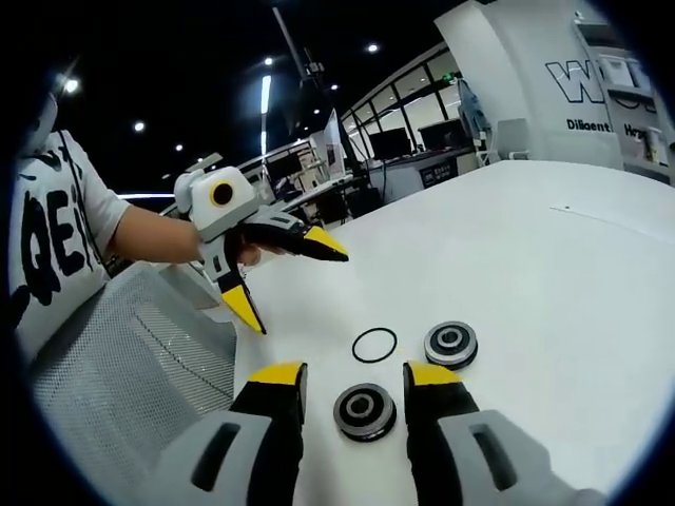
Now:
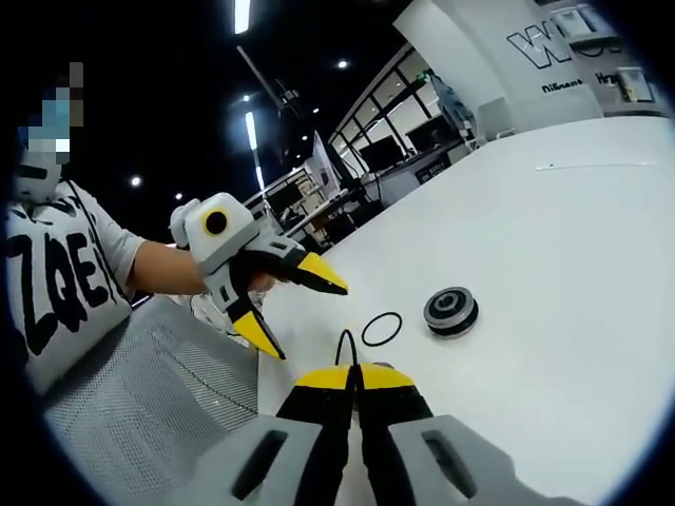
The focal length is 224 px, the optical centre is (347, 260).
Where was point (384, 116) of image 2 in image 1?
[400, 107]
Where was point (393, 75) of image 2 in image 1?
[420, 70]
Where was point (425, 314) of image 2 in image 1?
[425, 344]
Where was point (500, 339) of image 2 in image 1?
[492, 385]
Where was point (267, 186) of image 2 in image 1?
[269, 151]
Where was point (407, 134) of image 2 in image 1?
[420, 130]
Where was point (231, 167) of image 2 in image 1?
[236, 127]
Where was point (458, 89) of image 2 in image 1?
[482, 99]
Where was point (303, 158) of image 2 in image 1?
[310, 131]
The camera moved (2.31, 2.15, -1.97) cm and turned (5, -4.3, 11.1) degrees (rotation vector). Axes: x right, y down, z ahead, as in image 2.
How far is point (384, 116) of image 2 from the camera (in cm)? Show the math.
In image 1: (400, 107)
Lens distortion: too large to triangulate
Estimated depth ≈ 361.2 cm
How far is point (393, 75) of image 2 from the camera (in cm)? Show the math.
In image 1: (420, 70)
Lens distortion: too large to triangulate
Estimated depth ≈ 279.4 cm
